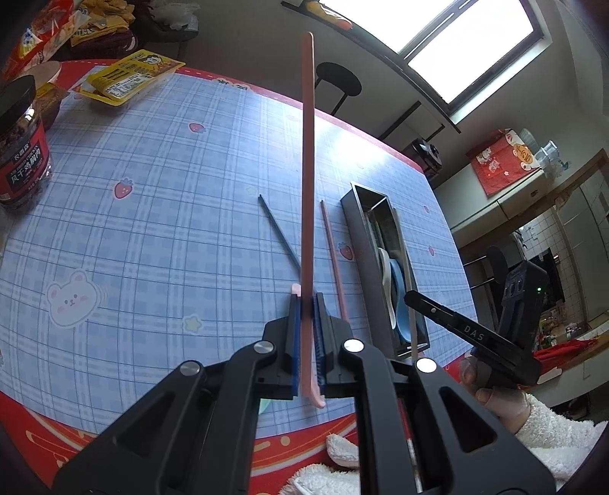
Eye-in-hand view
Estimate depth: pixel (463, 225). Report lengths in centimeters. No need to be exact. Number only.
161

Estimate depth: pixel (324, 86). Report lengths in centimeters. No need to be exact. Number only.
108

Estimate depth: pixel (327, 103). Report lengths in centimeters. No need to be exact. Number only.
119

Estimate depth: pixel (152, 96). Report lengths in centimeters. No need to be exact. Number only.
29

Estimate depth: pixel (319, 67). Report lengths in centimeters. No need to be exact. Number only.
88

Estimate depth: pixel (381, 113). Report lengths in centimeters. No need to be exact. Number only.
131

